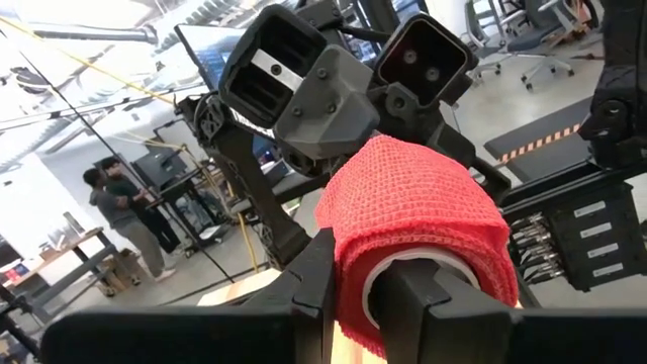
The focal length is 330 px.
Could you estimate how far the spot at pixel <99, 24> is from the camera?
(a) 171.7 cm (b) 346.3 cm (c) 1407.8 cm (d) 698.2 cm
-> b
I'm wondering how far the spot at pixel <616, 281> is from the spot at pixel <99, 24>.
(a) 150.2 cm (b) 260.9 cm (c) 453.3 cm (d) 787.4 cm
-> c
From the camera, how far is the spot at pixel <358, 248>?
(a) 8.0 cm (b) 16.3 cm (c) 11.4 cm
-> a
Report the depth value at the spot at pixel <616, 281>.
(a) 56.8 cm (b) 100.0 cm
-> a
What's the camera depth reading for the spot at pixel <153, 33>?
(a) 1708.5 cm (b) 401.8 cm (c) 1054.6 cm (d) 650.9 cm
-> b
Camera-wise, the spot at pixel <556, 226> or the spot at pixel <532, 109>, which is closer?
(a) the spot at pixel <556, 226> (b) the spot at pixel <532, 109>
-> a
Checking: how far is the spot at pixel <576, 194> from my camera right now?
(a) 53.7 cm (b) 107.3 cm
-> a
